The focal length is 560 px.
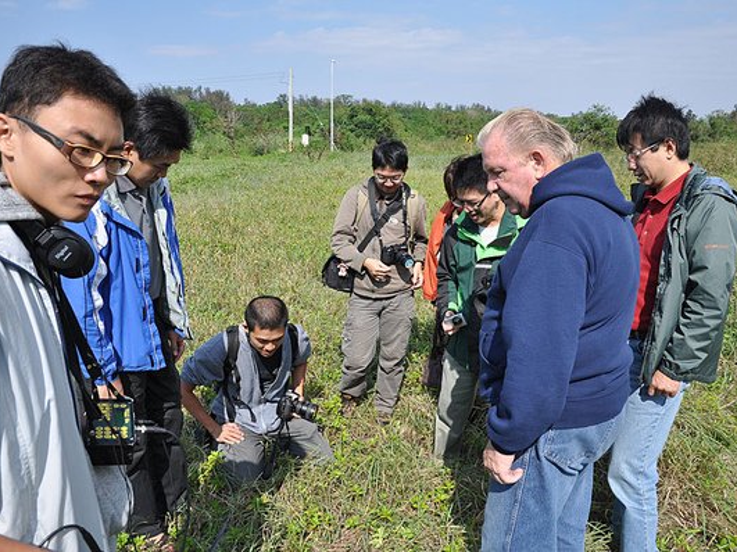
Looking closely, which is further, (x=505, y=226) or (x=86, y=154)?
(x=505, y=226)

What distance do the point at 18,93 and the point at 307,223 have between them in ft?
26.4

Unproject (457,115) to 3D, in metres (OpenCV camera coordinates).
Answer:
(7.02, -12.68, 44.13)

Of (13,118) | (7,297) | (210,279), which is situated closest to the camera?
(7,297)

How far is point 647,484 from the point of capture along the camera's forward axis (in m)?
2.34

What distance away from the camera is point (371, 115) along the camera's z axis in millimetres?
37375

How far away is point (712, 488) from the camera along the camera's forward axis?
2.85 m

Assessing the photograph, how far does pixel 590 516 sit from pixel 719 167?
580 inches

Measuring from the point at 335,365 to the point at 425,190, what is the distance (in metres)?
8.47

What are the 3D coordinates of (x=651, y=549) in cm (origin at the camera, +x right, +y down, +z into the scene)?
(120, 117, 237)

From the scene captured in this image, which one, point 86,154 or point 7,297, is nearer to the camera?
point 7,297

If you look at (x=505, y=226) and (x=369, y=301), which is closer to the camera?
(x=505, y=226)

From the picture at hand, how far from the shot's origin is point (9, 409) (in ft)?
2.83

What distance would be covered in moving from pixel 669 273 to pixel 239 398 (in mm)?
2282

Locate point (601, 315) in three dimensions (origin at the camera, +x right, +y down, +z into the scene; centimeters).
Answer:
(69, 12, 165)

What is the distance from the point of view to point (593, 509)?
2888 millimetres

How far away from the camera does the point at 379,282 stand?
12.6 ft

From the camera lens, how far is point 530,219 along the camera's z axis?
1637 mm

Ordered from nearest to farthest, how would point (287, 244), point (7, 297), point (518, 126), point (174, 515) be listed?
point (7, 297) < point (518, 126) < point (174, 515) < point (287, 244)

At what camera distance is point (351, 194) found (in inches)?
152

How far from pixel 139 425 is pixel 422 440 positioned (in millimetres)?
2036

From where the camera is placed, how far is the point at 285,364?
10.5ft

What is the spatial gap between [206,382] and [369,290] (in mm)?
1298
